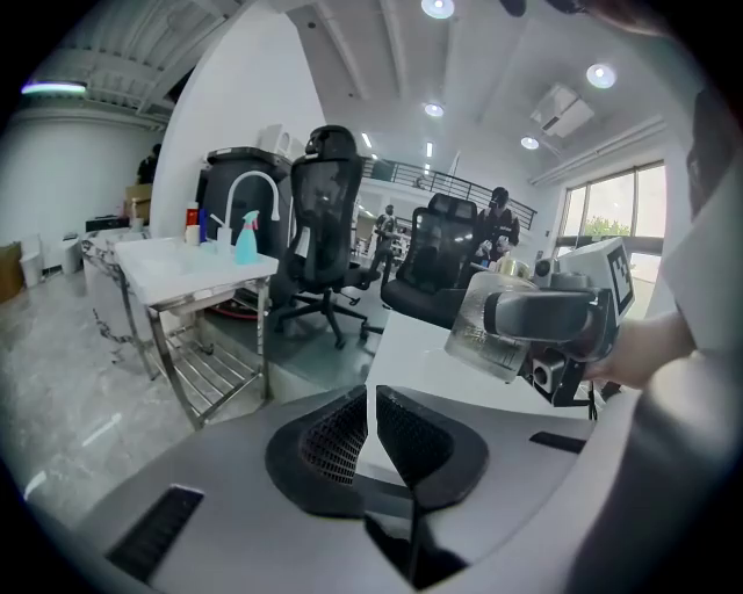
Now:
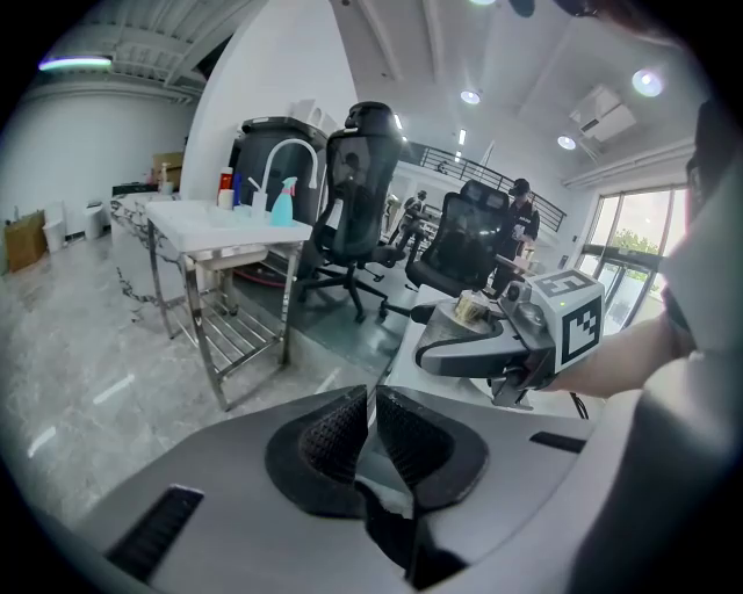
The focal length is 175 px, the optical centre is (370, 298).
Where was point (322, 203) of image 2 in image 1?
[292, 229]
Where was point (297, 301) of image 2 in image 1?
[274, 332]
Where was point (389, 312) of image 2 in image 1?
[370, 334]
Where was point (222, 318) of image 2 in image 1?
[199, 357]
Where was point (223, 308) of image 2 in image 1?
[200, 346]
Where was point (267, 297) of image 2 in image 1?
[244, 331]
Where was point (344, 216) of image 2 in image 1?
[312, 243]
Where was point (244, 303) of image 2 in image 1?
[220, 339]
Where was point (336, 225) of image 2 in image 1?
[305, 253]
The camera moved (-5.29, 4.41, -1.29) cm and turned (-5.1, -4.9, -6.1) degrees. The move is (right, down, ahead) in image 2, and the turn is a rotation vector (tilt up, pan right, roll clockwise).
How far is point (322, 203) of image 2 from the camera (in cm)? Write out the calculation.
In image 1: (292, 229)
Lens distortion: too large to triangulate
Depth by eye ≈ 116.5 cm
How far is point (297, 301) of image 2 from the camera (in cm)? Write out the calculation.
In image 1: (274, 332)
Lens distortion: too large to triangulate
Depth by eye ≈ 109.3 cm
